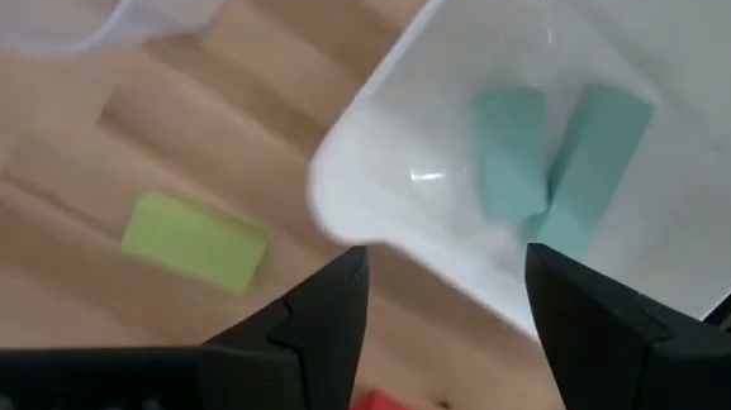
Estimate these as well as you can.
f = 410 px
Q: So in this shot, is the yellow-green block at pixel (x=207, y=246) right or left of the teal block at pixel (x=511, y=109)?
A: Left.
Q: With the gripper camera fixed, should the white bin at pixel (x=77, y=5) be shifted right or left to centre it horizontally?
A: Right.
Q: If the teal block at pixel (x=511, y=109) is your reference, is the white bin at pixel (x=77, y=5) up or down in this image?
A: Up.
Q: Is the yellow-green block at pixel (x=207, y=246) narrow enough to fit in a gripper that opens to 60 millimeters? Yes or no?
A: Yes.
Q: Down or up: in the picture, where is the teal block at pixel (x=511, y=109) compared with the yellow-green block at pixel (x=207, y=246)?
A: Up.
